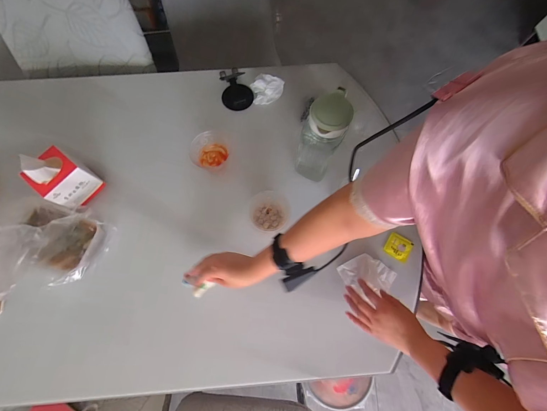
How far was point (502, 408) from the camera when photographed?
1.206 feet

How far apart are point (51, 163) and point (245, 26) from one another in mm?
1099

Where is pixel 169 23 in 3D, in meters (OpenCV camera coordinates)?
(-0.466, -0.817, 1.182)

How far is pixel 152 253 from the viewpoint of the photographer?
64.8 centimetres

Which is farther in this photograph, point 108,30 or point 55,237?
point 108,30

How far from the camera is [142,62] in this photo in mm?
818

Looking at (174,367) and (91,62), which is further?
(91,62)

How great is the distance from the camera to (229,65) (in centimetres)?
150.9

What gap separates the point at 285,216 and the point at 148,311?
1.163 ft

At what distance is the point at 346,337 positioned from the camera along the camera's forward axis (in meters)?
0.599

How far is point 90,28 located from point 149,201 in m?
0.537

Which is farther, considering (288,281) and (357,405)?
(357,405)

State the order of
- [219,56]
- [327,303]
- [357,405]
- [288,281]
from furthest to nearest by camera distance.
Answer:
1. [219,56]
2. [357,405]
3. [327,303]
4. [288,281]

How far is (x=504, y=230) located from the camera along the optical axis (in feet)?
0.752

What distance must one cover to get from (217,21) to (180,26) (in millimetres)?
174

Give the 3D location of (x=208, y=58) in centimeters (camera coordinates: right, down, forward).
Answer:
(-35.7, -80.0, 143.3)

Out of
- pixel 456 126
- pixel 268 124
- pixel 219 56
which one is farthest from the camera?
pixel 219 56

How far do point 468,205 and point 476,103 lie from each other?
9.2 cm

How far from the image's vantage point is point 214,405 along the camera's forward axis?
0.790m

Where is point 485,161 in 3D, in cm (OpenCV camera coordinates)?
(17.6, -3.7, 22.2)

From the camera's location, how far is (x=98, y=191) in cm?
67.6

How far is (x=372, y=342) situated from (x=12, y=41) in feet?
4.073

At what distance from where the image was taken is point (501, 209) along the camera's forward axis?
0.227m
